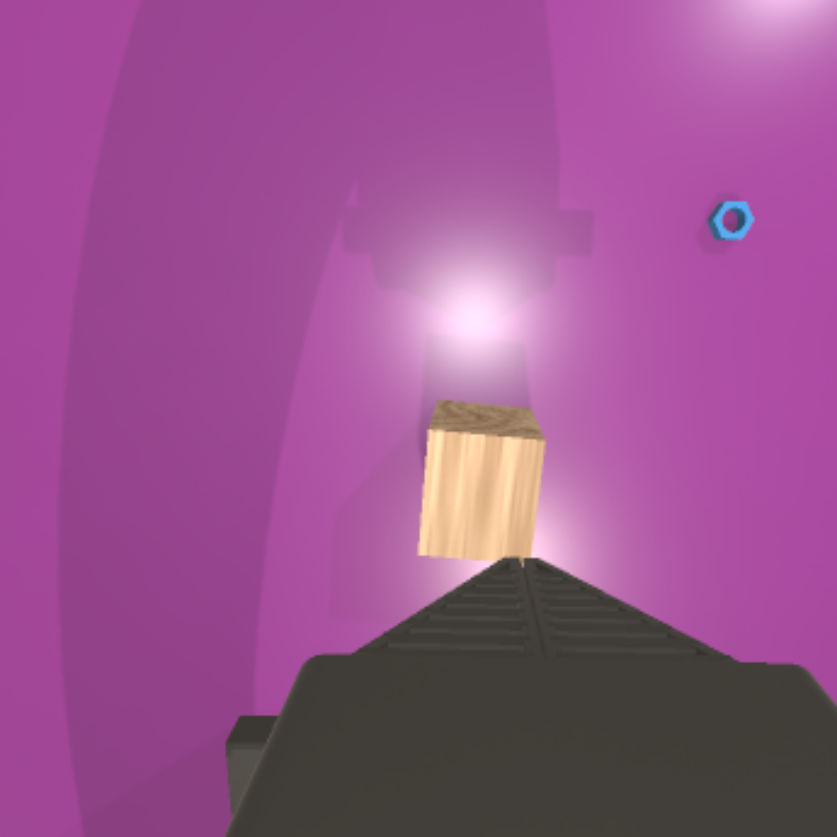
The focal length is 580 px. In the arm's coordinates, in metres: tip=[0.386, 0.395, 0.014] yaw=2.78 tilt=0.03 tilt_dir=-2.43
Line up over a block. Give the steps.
Block: pixel (481, 481)
Going straight down, the gripper lands at: (506, 493)
Gap right in the picture ≈ -0.008 m
Gap up in the picture ≈ 0.004 m
Picture right, in the arm's axes = (cos(yaw), sin(yaw)) = (cos(2.78), sin(2.78)) = (-0.935, 0.354)
Picture up, in the arm's axes = (-sin(yaw), cos(yaw)) = (-0.354, -0.935)
Move = gap right × picture right + gap up × picture up = -0.008 × (-0.935, 0.354) + 0.004 × (-0.354, -0.935) = (0.006, -0.007) m
Goal = tip + move = (0.386, 0.395) + (0.006, -0.007) = (0.392, 0.388) m
Length of the move = √(0.006² + (-0.007)²) = 0.009 m
Lined up before the move (within 0.02 m)? 0.009 < 0.02, so yes
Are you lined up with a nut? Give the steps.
Nut: pixel (738, 212)
Going straight down, the gripper lands at: (506, 493)
Gap right in the picture ≈ 0.083 m
Gap up in the picture ≈ 0.094 m
Picture right, in the arm's axes = (cos(yaw), sin(yaw)) = (cos(2.78), sin(2.78)) = (-0.935, 0.354)
Picture up, in the arm's axes = (-sin(yaw), cos(yaw)) = (-0.354, -0.935)
Move = gap right × picture right + gap up × picture up = 0.083 × (-0.935, 0.354) + 0.094 × (-0.354, -0.935) = (-0.111, -0.059) m
Goal = tip + move = (0.386, 0.395) + (-0.111, -0.059) = (0.275, 0.336) m
Length of the move = √((-0.111)² + (-0.059)²) = 0.126 m
Lined up (within 0.02 m)? 0.126 ≥ 0.02, so no
